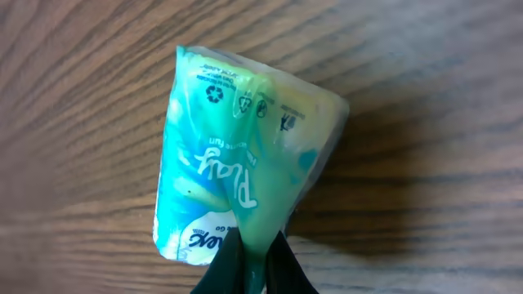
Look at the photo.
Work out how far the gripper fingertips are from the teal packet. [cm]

5 centimeters

